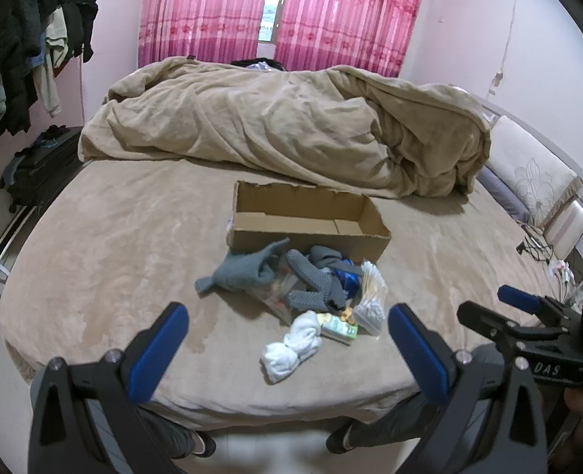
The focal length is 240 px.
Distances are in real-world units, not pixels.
### How far off is point (374, 42) from point (209, 242)? Answer in a sentence.
The 3D distance between point (209, 242) and point (374, 42) comes to 298.6 cm.

### Please tell me the depth of point (209, 242) as seen from the camera. Answer in a sentence.
Along the camera's viewing axis, point (209, 242) is 37.4 cm out.

### Check: point (374, 42) nearer than 440 cm to camera? Return a boolean.
true

### Pick the nearer of point (297, 352) and point (167, 126). Answer in a sentence.
Looking at point (297, 352) and point (167, 126), the camera sits closer to point (297, 352).

### Estimate, in the real 3D scene, the distance from point (330, 295) to point (297, 352). Answer in a sentence.
The segment joining point (330, 295) and point (297, 352) has a length of 8.4 cm.

### Give me the range from the camera to point (273, 130). Answer in a sentence.
The estimated depth of point (273, 130) from the camera is 50.9 cm.

### Which has the larger distance to the camera, point (164, 105) or point (330, 295)? Answer in a sentence.
Looking at point (164, 105) and point (330, 295), the one further back is point (164, 105).

### Estimate the true distance between point (273, 130) and point (167, 126). Answer in a sentence.
The real-world distance between point (273, 130) and point (167, 126) is approximately 25.9 cm.

